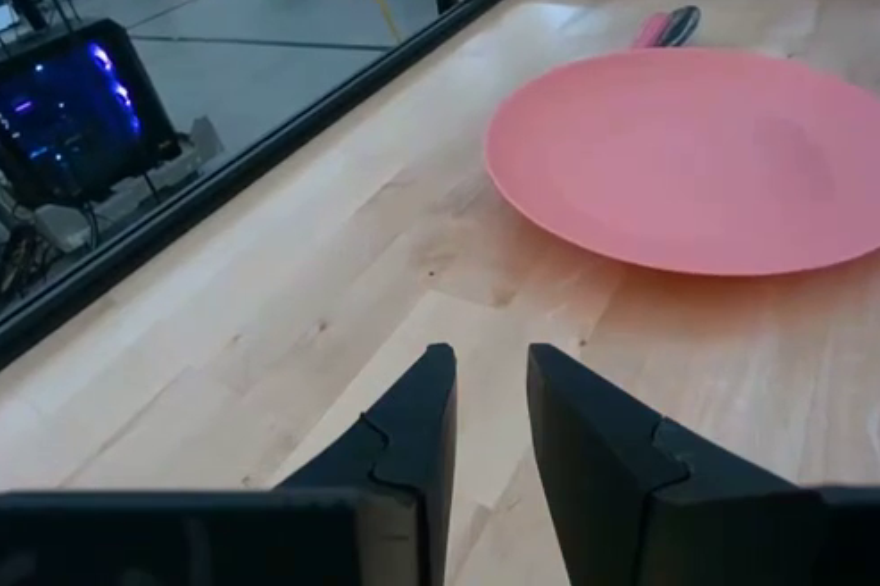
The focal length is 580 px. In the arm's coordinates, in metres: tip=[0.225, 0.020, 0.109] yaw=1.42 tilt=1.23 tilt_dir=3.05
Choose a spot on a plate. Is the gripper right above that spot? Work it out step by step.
Plate: pixel (714, 159)
Where the gripper would land: below the picture
Offset right in the picture ≈ 0.150 m
Offset up in the picture ≈ 0.265 m
Picture right, in the arm's axes = (cos(yaw), sin(yaw)) = (cos(1.42), sin(1.42)) = (0.150, 0.989)
Picture up, in the arm's axes = (-sin(yaw), cos(yaw)) = (-0.989, 0.150)
Move = offset right × picture right + offset up × picture up = 0.150 × (0.150, 0.989) + 0.265 × (-0.989, 0.150) = (-0.240, 0.188) m
Target = tip + move = (0.225, 0.020) + (-0.240, 0.188) = (-0.015, 0.208) m
Distance to move = √((-0.240)² + 0.188²) = 0.305 m
Lined up (within 0.02 m)? 0.305 ≥ 0.02, so no
